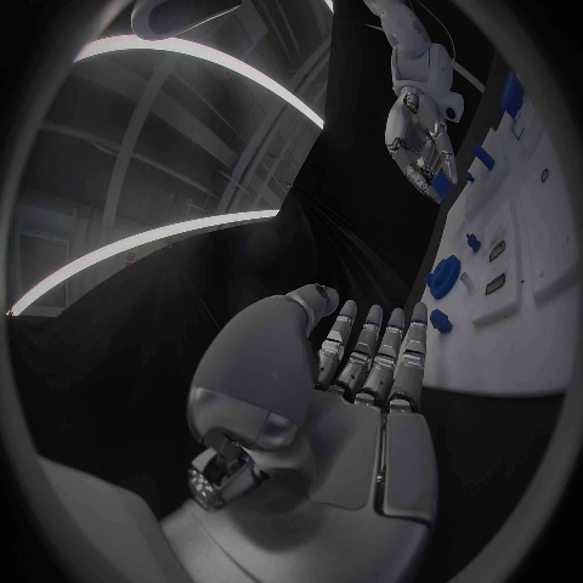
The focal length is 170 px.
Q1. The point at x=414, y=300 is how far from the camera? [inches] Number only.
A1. 10.4

